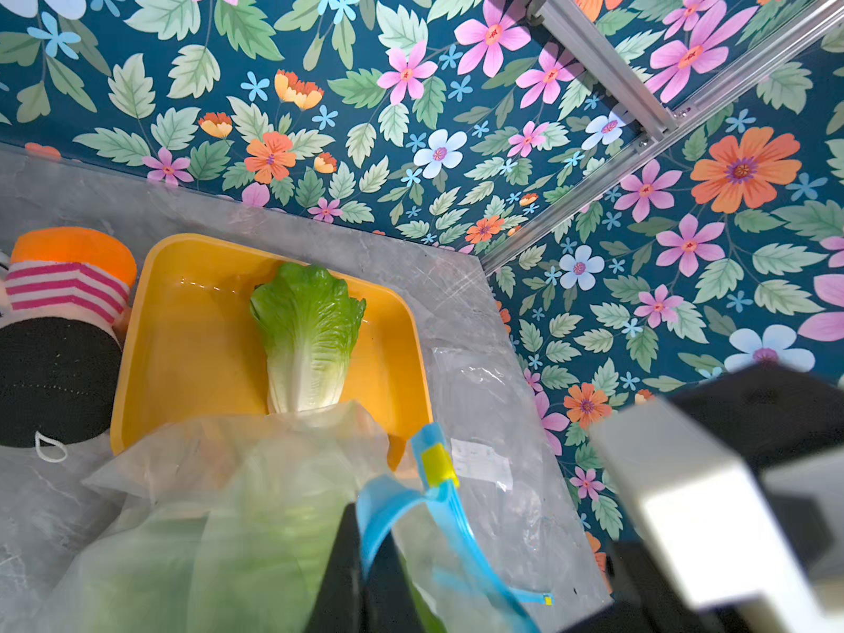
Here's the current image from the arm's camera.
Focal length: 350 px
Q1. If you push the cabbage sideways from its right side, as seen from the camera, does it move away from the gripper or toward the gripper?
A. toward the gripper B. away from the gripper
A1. B. away from the gripper

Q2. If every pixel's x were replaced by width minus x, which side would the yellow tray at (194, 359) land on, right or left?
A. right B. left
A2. A. right

